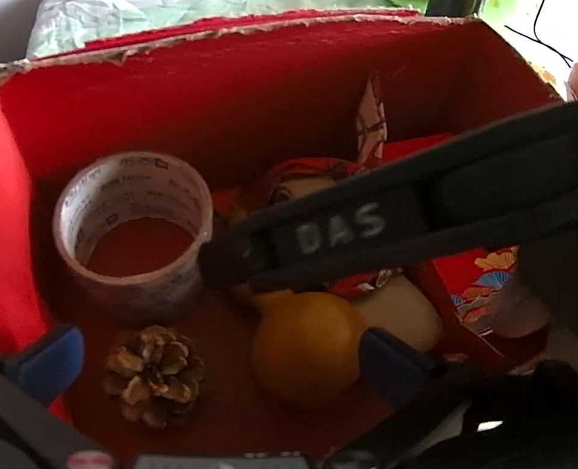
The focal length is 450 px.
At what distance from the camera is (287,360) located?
202mm

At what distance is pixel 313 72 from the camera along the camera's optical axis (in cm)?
24.5

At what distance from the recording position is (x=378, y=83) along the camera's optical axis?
10.42 inches

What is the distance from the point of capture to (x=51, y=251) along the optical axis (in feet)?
0.775

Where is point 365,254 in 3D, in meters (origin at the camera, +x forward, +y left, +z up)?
(0.085, -0.015, -0.004)

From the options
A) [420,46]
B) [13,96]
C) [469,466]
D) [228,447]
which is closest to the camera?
[469,466]

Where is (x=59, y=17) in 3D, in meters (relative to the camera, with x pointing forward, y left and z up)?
(0.406, 0.245, 0.240)

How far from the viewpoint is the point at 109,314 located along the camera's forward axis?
223mm

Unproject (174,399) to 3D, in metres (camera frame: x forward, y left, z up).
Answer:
(0.188, 0.049, -0.074)

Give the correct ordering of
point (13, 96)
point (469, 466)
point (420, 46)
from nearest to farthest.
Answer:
point (469, 466), point (13, 96), point (420, 46)

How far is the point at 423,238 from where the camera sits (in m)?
0.078

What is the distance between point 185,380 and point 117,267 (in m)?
0.095

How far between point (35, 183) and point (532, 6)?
70.7 centimetres

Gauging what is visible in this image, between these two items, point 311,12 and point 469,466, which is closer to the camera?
point 469,466

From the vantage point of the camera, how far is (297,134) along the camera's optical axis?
0.925ft

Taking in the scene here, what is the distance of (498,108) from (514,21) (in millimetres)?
341

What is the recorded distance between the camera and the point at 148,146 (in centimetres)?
24.6

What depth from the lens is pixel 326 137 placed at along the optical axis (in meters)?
0.293

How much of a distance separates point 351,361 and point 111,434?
12.5 centimetres

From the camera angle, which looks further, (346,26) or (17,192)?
(346,26)

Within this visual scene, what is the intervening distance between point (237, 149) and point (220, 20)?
0.089 meters

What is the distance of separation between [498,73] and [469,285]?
0.135m
